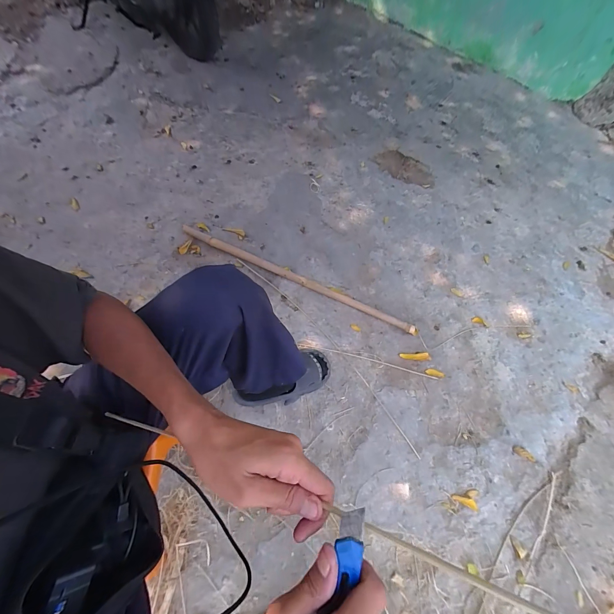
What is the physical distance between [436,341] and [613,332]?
0.664 metres

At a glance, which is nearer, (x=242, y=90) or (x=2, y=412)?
(x=2, y=412)

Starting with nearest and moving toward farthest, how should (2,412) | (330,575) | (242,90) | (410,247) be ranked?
(330,575) < (2,412) < (410,247) < (242,90)

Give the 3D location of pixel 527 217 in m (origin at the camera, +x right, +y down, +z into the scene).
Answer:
(0.952, -0.388, 1.242)

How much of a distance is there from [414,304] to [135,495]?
3.107 ft

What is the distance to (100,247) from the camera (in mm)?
1157

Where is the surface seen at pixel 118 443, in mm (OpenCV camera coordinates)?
(-240, 174, 367)

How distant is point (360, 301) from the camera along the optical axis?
104.7 centimetres

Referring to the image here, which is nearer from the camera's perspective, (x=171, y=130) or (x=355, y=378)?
(x=355, y=378)

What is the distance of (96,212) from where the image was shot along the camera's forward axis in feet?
4.089

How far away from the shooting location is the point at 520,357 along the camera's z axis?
38.28 inches

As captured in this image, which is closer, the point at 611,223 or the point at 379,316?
the point at 379,316

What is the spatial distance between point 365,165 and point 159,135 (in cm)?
109.4

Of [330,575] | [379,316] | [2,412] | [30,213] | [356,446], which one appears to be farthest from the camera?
[30,213]

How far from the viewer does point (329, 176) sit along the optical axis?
1290 mm

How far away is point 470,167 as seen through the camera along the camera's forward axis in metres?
1.348

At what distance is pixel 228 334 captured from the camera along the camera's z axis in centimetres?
39.7

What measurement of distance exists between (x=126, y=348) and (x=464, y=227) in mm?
1276

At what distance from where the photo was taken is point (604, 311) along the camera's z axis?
107.5cm

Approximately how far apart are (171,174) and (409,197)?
109.6cm

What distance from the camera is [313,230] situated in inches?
45.62

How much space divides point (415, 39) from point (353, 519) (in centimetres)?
242.8

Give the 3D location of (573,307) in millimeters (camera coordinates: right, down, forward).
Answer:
(988, 1, 1068)
